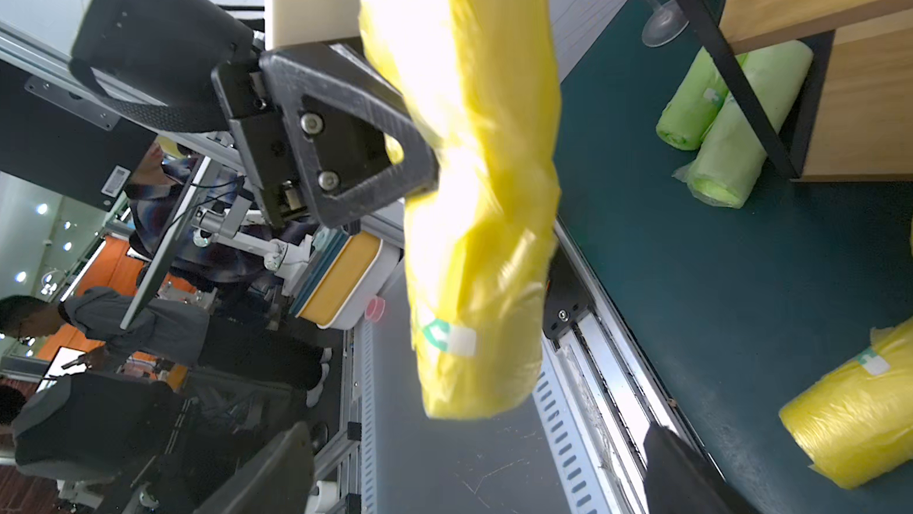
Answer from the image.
**Question:** Suppose the robot wants the label located at (874, 364) to leave its view as fast as possible. Should it rotate the camera right or left?
**Answer:** Left

**Question:** If the image were rotated by four quarter turns, would the yellow roll located at (909, 364) sit on the left or right?
**Answer:** Right

